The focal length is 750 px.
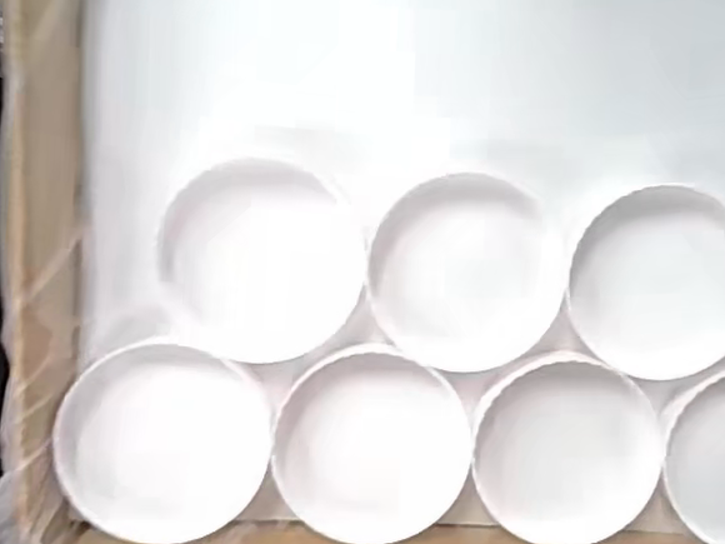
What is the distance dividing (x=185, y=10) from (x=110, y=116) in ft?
0.163

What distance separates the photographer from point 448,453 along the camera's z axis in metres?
0.303

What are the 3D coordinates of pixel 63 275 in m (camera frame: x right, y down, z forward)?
(-0.110, 0.001, 0.299)

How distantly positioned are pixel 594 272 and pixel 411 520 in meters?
0.125

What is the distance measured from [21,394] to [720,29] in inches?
12.83

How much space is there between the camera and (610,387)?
0.308 meters

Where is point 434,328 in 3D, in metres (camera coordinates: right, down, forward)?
(0.029, 0.022, 0.297)

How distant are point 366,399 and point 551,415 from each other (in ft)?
0.257

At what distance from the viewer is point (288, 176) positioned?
301 mm

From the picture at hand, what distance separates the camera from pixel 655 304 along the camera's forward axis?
0.970 feet

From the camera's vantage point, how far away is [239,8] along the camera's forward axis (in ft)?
1.001

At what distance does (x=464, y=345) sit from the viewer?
11.67 inches

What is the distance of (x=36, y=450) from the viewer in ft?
0.958

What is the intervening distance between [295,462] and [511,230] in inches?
5.02

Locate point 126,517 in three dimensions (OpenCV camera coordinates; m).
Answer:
(-0.092, 0.098, 0.315)

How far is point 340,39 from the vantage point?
1.041 ft

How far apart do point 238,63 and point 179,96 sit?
2.6 centimetres

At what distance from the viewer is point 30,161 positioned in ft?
0.910
